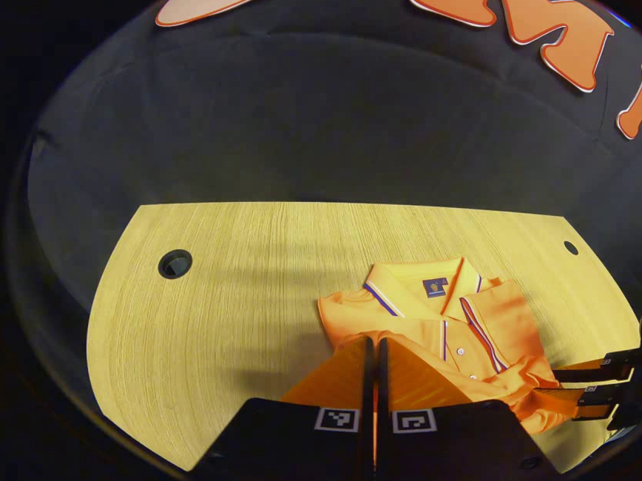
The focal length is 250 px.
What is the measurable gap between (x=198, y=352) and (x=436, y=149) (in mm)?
472

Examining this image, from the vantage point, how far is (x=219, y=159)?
14.48 inches

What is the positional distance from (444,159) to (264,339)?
410 mm

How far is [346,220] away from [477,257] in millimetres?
246

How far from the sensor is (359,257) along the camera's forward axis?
1.189ft

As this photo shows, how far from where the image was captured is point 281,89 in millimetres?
275

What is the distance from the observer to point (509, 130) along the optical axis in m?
0.288

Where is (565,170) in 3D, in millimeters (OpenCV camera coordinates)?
(543, -191, 331)

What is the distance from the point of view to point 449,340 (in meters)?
0.252

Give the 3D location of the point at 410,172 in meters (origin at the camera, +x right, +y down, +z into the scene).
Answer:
(0.150, -0.136, 0.393)

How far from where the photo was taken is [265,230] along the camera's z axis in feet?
1.300

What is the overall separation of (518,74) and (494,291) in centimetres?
39.4

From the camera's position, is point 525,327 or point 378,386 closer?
point 378,386

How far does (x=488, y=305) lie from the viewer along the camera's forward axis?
0.279 metres

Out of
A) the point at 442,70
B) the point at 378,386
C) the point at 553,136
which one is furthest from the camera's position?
the point at 553,136

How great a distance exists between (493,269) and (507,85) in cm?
35.7

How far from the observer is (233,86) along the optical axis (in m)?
0.266

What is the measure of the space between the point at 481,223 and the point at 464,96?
309mm

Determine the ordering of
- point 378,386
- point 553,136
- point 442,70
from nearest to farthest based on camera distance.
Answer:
point 378,386 → point 442,70 → point 553,136

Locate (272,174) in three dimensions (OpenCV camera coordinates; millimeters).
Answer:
(-86, -124, 400)

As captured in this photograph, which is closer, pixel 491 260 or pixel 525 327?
pixel 525 327

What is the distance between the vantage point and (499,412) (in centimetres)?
4.5
